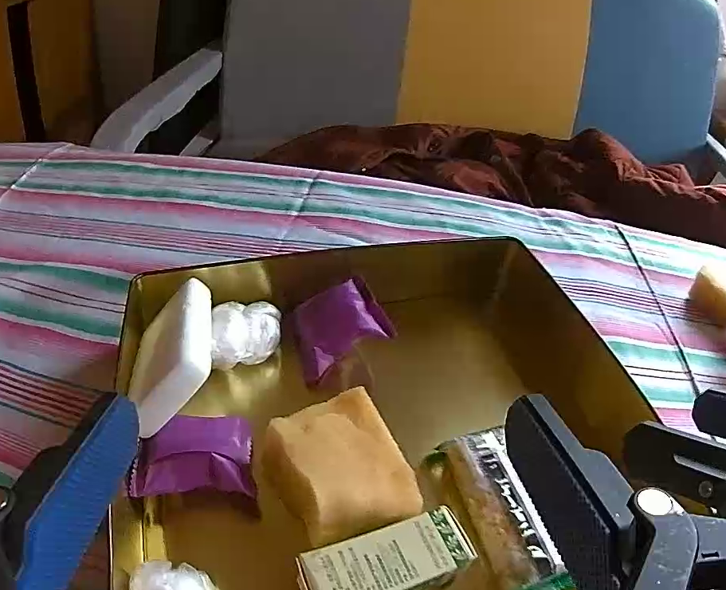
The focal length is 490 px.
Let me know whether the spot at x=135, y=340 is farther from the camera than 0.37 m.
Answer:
No.
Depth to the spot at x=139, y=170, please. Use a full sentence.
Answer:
The camera is separated from the spot at x=139, y=170 by 0.480 m.
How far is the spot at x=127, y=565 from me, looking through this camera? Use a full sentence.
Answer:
The z-distance from the camera to the spot at x=127, y=565 is 0.169 m.
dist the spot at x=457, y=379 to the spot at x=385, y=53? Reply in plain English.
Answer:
Straight-line distance, the spot at x=457, y=379 to the spot at x=385, y=53: 0.774 m.
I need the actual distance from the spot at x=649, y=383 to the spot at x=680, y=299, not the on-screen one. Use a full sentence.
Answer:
Taking depth into account, the spot at x=649, y=383 and the spot at x=680, y=299 are 0.146 m apart.
